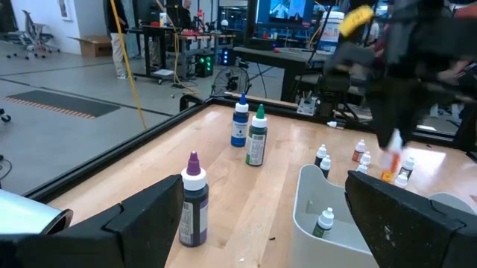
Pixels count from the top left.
Q1. Looking from the camera, should the label 'the cap at pixel (325, 219) is on the left of the small bottle at pixel (192, 225)' be rejected?
A1. yes

Q2. Numbering the items starting from the image's right edge, which gets number 1, the cap at pixel (325, 219) or the small bottle at pixel (192, 225)?
A2. the cap

